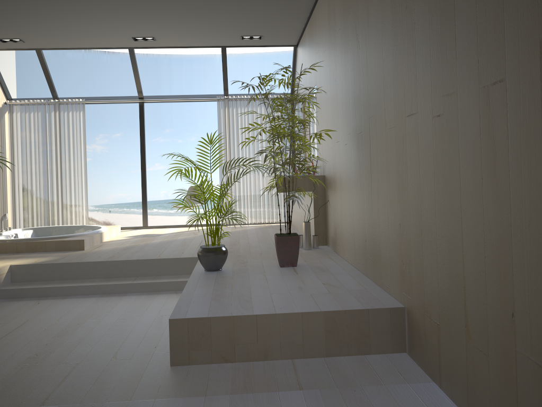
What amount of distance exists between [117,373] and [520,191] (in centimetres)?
219

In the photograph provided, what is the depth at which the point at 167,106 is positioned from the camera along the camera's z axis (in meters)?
17.5

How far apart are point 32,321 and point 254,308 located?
1914 millimetres

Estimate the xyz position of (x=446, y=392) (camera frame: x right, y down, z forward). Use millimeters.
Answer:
(823, 882, 2250)

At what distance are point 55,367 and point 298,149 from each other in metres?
2.46

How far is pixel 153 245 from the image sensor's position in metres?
5.62

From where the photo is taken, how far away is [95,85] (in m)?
16.6

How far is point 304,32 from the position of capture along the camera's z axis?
6.22 metres

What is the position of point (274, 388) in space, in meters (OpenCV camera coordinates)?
(0.02, 0.90, 2.37)

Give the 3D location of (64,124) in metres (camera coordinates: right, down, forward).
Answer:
(-3.25, -1.24, 7.33)

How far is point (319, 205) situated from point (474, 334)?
3.28 metres

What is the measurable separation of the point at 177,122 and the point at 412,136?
52.3 ft

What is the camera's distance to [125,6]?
5.18 m

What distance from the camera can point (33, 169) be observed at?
735cm

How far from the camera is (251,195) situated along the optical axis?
7.58 m

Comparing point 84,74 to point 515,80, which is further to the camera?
point 84,74

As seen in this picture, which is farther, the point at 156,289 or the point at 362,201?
the point at 156,289

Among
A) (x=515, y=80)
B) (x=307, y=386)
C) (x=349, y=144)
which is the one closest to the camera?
(x=515, y=80)

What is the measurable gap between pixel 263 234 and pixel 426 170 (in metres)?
4.21

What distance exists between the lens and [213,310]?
281 cm

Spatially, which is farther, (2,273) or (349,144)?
(2,273)

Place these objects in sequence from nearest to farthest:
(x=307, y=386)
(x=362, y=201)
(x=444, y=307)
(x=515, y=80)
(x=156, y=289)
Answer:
(x=515, y=80)
(x=444, y=307)
(x=307, y=386)
(x=362, y=201)
(x=156, y=289)

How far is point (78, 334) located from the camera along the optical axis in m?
3.29
